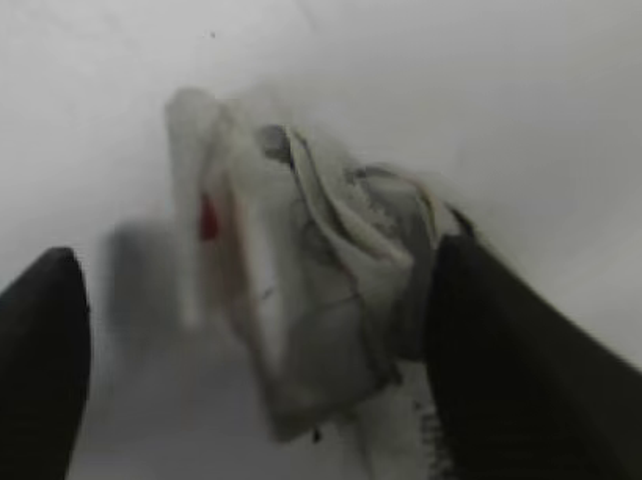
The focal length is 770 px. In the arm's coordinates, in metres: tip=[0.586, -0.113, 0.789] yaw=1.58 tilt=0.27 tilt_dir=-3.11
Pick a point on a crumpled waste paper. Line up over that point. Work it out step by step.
Crumpled waste paper: at (313, 269)
Where the gripper would land: (262, 306)
Offset right in the image ≈ 0.008 m
Offset up in the image ≈ 0.007 m
Image right, in the arm's axes = (cos(yaw), sin(yaw)) = (cos(1.58), sin(1.58)) = (-0.009, 1.000)
Image up, in the arm's axes = (-sin(yaw), cos(yaw)) = (-1.000, -0.009)
Move = offset right × image right + offset up × image up = 0.008 × (-0.009, 1.000) + 0.007 × (-1.000, -0.009) = (-0.007, 0.008) m
Target = tip + move = (0.586, -0.113) + (-0.007, 0.008) = (0.579, -0.105) m
Distance to move = √((-0.007)² + 0.008²) = 0.011 m
Lined up already (within 0.02 m)? 0.011 < 0.02, so yes
